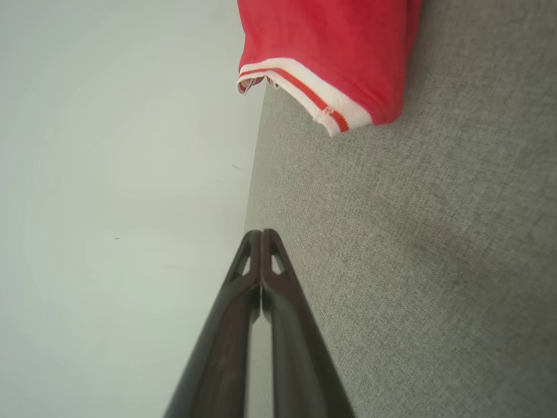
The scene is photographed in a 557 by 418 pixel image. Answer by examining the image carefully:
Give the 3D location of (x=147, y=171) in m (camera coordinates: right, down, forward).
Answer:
(-0.248, -0.070, 0.536)

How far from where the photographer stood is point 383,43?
0.147 m

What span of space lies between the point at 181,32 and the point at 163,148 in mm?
196

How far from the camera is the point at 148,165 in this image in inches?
21.05

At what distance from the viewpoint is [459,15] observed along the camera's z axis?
0.507 feet

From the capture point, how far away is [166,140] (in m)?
0.542

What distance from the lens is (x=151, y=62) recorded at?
49.7cm

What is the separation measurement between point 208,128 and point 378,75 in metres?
0.455

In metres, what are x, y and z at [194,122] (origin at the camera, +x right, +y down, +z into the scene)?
(-0.159, -0.164, 0.550)

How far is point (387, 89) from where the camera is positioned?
153 mm

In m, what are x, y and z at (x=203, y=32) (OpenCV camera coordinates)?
(-0.128, -0.302, 0.503)

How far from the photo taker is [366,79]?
153mm

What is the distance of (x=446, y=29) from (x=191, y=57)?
459 millimetres

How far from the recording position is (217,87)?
538mm

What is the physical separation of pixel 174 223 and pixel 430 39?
0.518m

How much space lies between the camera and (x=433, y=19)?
0.173m

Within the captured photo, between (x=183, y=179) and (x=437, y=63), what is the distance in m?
0.492

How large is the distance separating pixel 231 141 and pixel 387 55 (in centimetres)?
45.5
